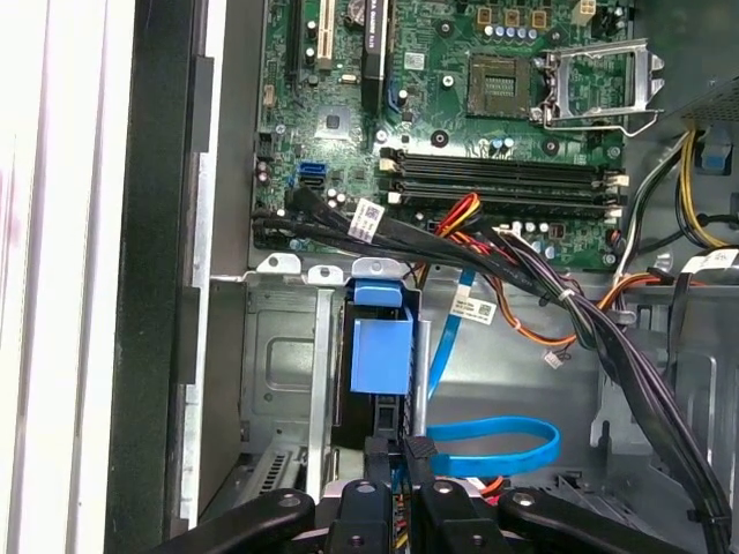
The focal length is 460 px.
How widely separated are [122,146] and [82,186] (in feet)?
0.130

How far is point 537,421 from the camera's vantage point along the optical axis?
200 millimetres

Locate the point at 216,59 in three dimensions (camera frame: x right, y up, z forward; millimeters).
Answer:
(-50, 74, 151)

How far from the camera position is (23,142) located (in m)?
0.315

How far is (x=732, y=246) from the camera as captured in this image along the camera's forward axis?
26.9 cm

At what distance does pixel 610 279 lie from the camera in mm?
309

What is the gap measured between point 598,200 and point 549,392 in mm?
135

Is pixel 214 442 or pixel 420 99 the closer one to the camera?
pixel 214 442

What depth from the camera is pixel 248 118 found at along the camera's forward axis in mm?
273

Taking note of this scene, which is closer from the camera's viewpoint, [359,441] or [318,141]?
[359,441]

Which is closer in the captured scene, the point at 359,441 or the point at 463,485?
the point at 463,485

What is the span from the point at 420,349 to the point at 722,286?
0.504 feet

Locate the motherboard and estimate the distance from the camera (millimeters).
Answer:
(463,105), 305 millimeters

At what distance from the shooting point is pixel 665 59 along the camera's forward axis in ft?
0.914

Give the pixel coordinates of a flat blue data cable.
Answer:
(499, 464)

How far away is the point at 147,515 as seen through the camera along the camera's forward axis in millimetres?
143

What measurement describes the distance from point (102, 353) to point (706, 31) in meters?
0.418

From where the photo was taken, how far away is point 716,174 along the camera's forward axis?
318 mm

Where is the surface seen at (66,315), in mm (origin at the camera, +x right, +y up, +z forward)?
(-208, -23, 314)
